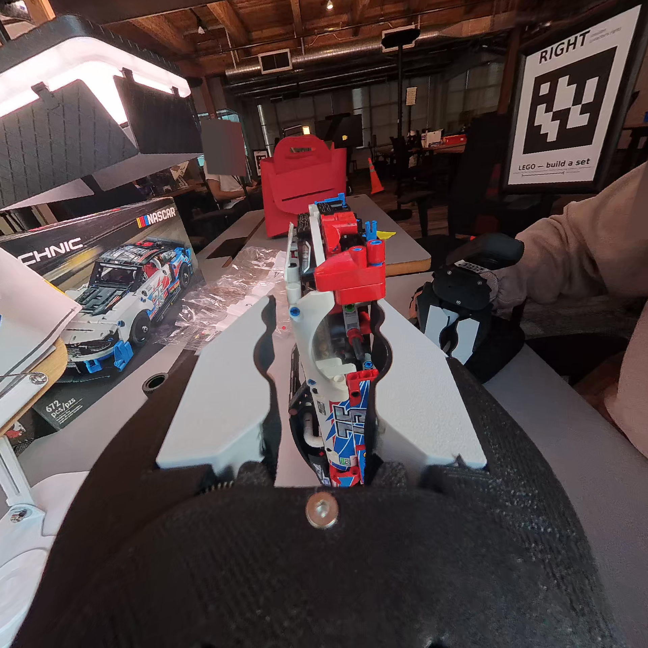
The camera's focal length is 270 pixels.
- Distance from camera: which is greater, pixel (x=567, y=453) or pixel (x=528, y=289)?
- pixel (x=528, y=289)
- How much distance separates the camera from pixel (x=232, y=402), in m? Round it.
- 0.08 m
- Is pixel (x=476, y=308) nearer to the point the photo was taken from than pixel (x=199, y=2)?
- yes
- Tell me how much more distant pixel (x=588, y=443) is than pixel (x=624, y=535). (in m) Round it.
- 0.06 m
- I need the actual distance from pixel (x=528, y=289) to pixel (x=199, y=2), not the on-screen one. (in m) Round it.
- 4.36 m
